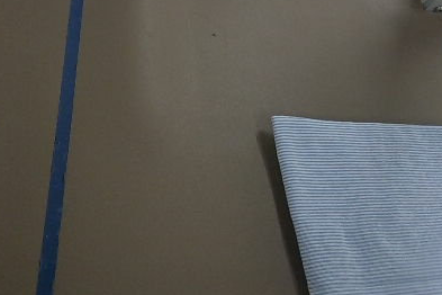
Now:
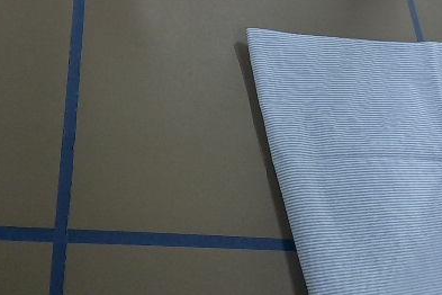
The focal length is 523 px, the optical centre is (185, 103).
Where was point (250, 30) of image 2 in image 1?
[276, 119]
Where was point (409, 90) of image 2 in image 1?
out of view
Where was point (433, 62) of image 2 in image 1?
out of view
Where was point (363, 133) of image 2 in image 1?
[419, 246]
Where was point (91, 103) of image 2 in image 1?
[78, 223]
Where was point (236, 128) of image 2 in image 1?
[262, 249]
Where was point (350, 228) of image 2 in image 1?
out of view
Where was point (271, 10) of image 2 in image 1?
[300, 91]
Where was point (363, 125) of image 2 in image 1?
[418, 236]
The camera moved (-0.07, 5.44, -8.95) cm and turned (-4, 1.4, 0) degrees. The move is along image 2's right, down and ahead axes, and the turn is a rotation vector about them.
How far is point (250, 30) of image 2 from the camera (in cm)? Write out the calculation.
Match in image 1: (276, 119)
Lens distortion: small
Without the rotation = (276, 119) rotated by (4, -1.4, 0) degrees = (263, 82)
Parallax in y = 82 − 30 = 52 px
Pixels from centre = 82 − 103 = -21 px
Depth = (focal length × move down − pixels from centre × move ahead) ÷ parallax = (523 × 5.44 − (-21) × (-8.95)) ÷ 52 = (2845.12 − 187.95) ÷ 52 = 2657.17 ÷ 52 = 51.1 cm
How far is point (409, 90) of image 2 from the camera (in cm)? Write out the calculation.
Match in image 1: out of view, so can't triangulate
Depth by eye ≈ 56.3 cm
